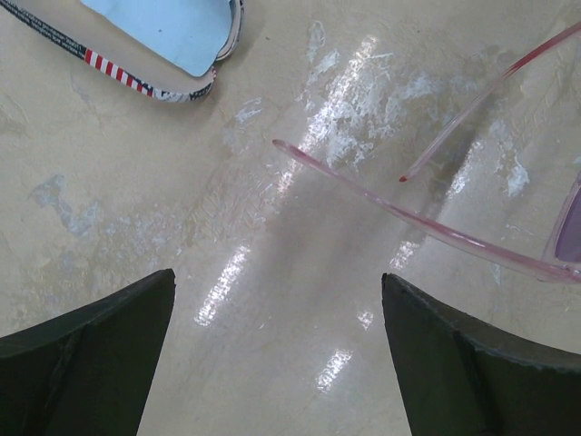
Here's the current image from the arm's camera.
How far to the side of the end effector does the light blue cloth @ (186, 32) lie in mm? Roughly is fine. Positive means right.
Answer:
-72
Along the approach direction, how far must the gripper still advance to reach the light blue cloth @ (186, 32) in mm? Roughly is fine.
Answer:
199
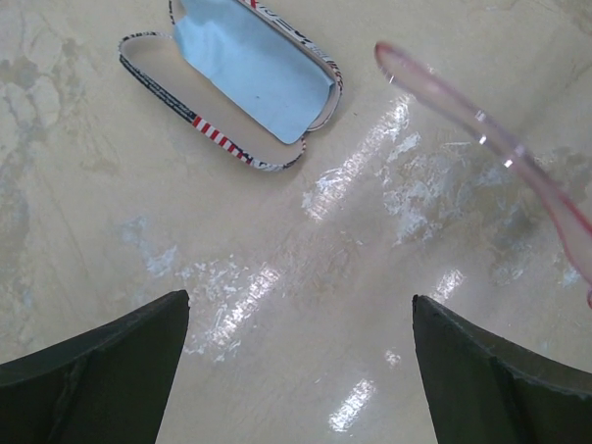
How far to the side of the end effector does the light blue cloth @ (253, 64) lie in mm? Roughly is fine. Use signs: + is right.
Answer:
-44
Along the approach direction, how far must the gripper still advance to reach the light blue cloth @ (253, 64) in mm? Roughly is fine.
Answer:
226
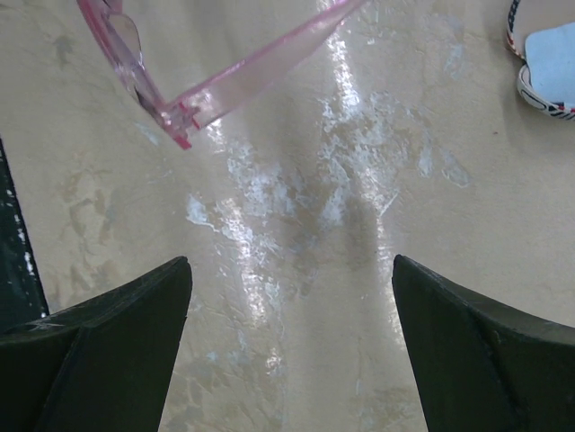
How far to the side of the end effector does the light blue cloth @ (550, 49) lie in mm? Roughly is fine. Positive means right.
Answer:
+164
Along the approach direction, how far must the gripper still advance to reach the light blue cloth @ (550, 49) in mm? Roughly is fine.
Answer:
145
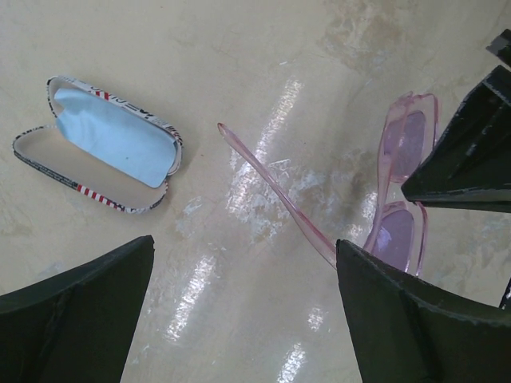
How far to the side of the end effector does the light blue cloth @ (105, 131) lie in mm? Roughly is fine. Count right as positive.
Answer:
-159
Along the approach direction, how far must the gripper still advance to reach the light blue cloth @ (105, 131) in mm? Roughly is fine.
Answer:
196
